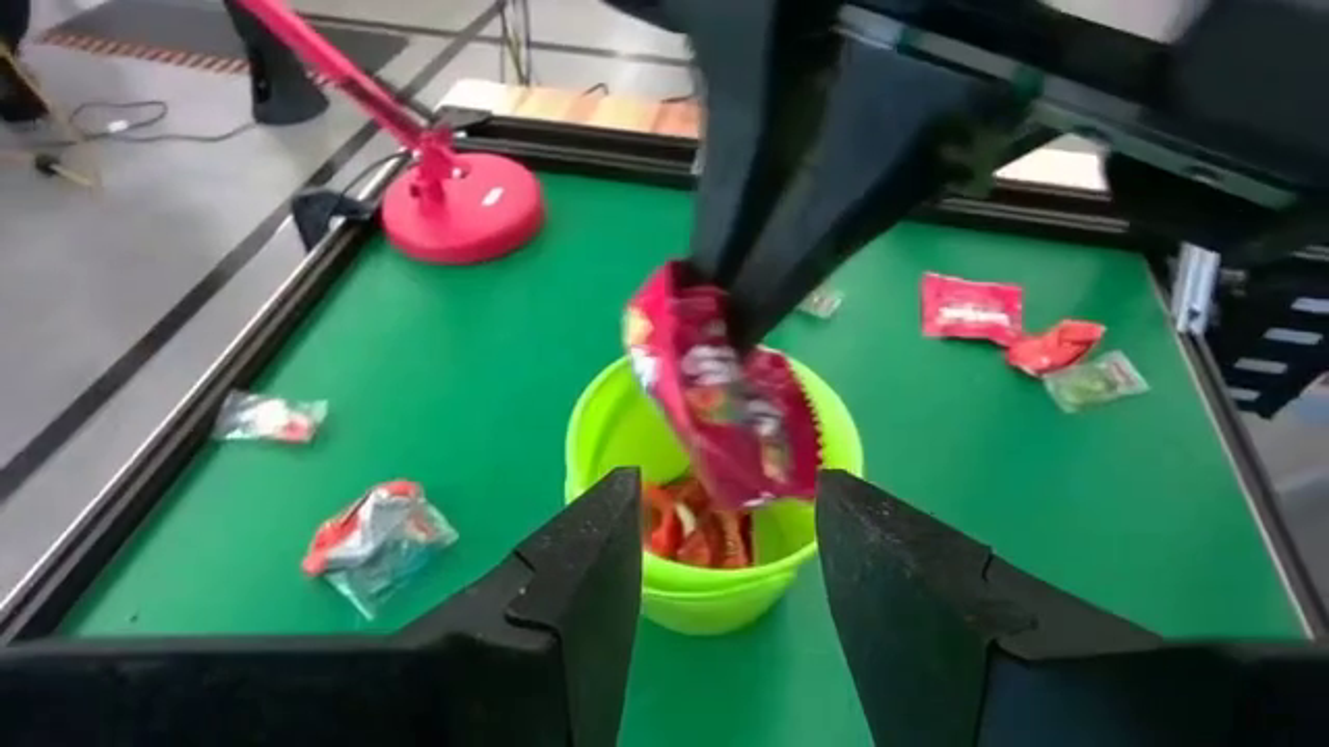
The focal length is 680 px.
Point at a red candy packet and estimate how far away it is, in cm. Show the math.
Position in the image: (731, 401)
Opposite edges: (653, 275), (790, 497)
Size in pixels = √((790 - 653)² + (497 - 275)²) = 261 px
Physical size ≈ 5.8 cm
Depth = focal length × physical size / size in pixels = 680 × 5.8 / 261 = 15.1 cm
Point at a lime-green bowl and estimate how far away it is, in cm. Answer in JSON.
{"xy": [619, 436], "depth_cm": 39.1}
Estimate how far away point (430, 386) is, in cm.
50.4
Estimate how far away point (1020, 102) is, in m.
0.121
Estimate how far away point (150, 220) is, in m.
2.007
